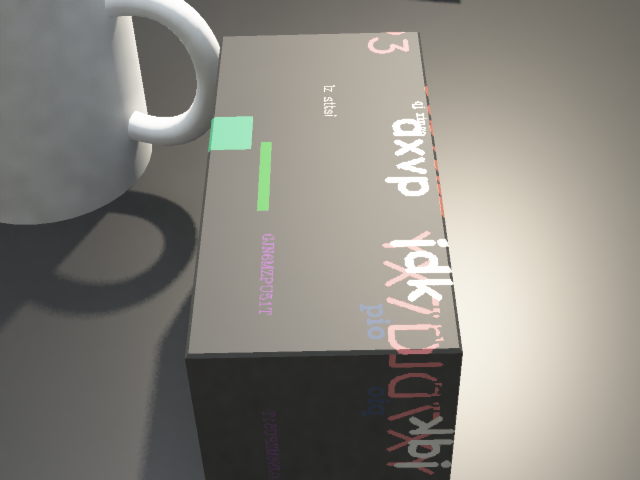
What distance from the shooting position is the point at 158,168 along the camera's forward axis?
1.301 feet

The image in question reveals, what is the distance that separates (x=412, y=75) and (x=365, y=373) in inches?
4.20

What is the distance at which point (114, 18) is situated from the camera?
34.9 centimetres

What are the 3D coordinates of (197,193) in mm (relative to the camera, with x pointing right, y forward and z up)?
(-44, 386, 17)

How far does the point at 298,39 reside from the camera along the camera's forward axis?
0.325 metres

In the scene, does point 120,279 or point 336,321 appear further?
point 120,279

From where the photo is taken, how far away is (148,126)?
37.4cm

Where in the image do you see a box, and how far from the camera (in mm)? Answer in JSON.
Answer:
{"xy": [323, 267], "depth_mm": 253}

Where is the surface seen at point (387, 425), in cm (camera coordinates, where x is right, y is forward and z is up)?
(1.6, 25.2, -4.4)

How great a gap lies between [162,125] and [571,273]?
0.148m

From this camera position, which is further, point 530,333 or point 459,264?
point 459,264

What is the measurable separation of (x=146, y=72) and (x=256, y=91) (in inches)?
5.86

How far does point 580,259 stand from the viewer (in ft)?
1.169

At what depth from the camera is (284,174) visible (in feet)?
0.915

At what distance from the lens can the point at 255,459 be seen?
0.261 metres

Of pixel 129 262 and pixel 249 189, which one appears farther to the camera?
pixel 129 262

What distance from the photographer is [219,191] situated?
275 mm
